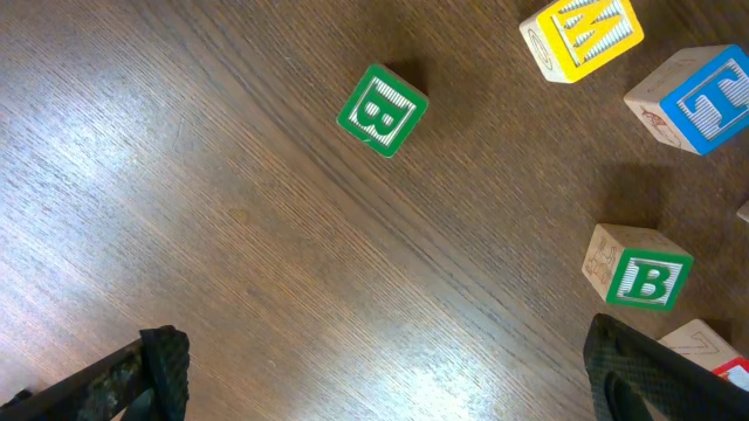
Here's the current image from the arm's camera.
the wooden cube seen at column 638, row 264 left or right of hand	Right
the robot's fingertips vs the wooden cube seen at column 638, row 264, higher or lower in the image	Lower
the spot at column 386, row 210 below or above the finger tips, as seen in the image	Above
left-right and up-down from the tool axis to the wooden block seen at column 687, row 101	0.122 m to the right, 0.046 m up
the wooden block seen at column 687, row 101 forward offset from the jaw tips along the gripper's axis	0.080 m
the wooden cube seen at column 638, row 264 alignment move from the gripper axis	0.121 m to the right, 0.026 m down
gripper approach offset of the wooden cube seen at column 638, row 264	0.073 m
